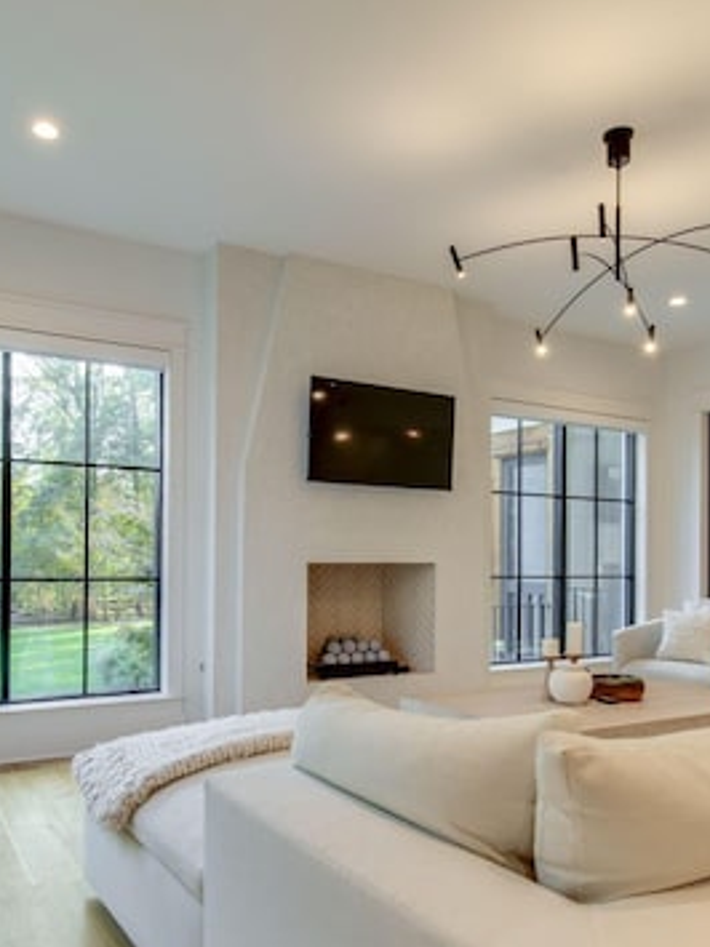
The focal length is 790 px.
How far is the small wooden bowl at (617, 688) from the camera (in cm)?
361.9
